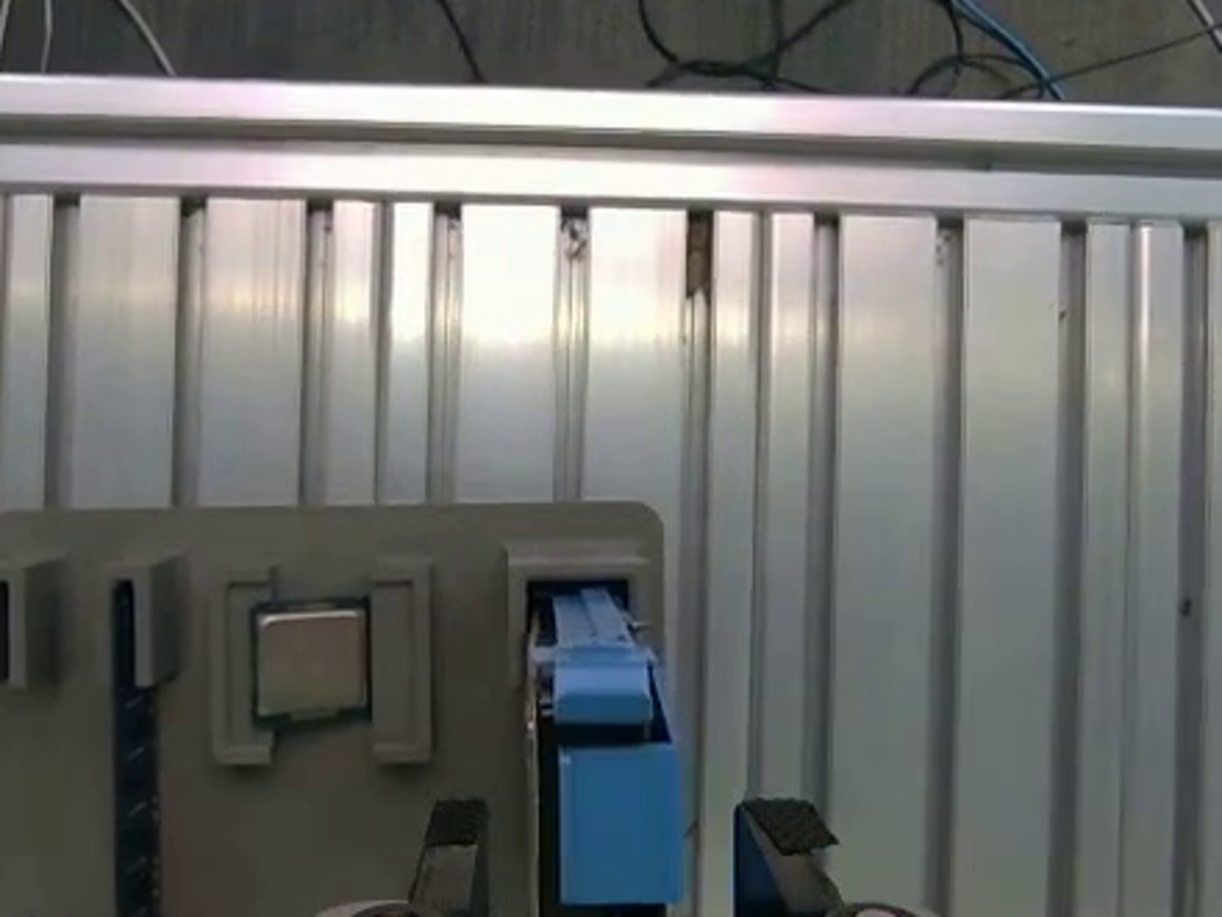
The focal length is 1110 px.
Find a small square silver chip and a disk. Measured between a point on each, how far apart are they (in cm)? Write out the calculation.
Small square silver chip: pixel (309, 657), depth ≈ 32.6 cm
Disk: pixel (606, 771), depth ≈ 18.6 cm
Offset in the image plane ≈ 8.1 cm
Depth offset = 32.6 − 18.6 = 14.0 cm
Total distance = √(offset in the image plane² + depth offset²) = √(8.1² + 14.0²) = 16.2 cm
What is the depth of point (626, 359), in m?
0.349
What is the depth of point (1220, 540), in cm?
35.1
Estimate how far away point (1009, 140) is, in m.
0.349
